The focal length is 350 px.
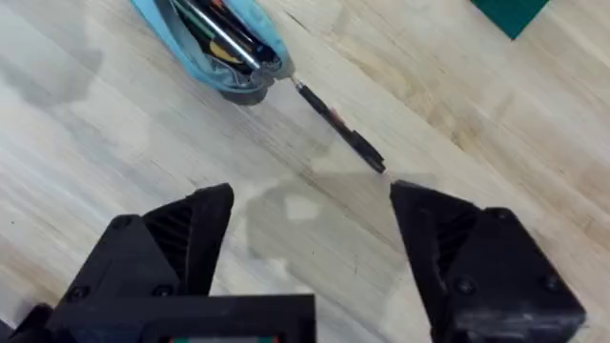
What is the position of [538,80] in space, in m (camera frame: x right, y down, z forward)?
(0.261, -0.098, 0.395)

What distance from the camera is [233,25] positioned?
13.55 inches

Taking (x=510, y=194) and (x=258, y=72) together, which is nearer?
(x=258, y=72)

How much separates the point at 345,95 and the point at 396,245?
0.578 ft

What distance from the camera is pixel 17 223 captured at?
371 millimetres

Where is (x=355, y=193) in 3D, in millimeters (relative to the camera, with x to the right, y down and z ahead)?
(52, 30, 386)

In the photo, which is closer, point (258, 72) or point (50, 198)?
point (258, 72)

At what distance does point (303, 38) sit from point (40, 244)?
0.360m

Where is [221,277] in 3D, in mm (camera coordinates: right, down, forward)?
(-96, 122, 380)

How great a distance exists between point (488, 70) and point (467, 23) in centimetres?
5.9

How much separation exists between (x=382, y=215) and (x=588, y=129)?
0.257 m

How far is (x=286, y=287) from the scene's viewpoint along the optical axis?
1.257 feet

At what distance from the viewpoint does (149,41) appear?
37.8 centimetres

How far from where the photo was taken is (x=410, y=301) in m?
0.388

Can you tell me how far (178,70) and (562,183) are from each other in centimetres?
44.8

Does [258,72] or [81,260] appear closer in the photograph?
[258,72]

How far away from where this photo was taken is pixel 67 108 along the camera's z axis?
374 mm

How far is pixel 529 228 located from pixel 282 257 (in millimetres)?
280

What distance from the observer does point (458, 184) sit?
1.283 feet

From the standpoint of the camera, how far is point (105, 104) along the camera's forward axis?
0.376 m

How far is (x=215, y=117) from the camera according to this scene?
0.380 meters
